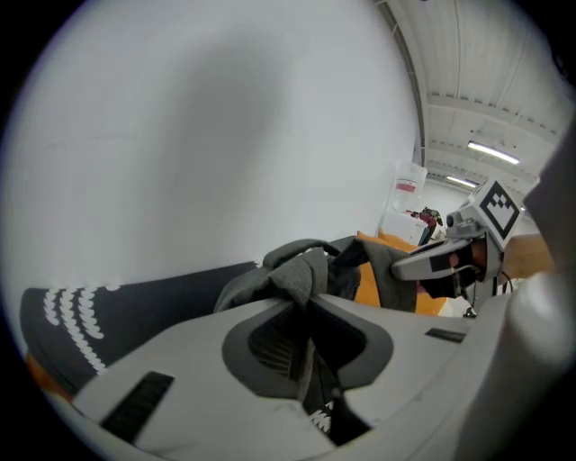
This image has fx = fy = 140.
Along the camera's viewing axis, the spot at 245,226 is 13.1 inches out.
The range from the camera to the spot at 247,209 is 12.6 inches.
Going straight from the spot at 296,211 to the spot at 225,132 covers 11.4 inches.
